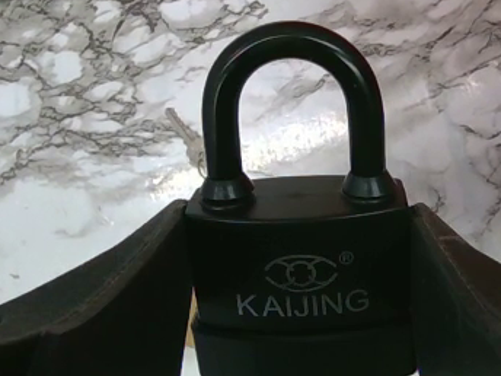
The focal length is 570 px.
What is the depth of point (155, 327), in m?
0.11
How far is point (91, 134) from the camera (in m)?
0.37
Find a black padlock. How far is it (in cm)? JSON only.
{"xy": [299, 258], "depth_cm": 12.8}
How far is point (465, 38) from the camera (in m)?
0.34
